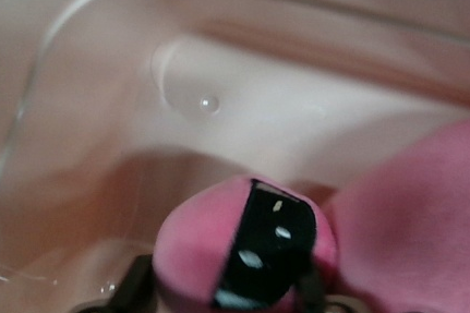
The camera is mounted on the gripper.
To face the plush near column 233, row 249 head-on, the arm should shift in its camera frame up.
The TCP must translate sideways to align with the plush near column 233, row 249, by 0.4 centimetres to the right.
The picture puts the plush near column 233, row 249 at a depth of 14.0 centimetres.
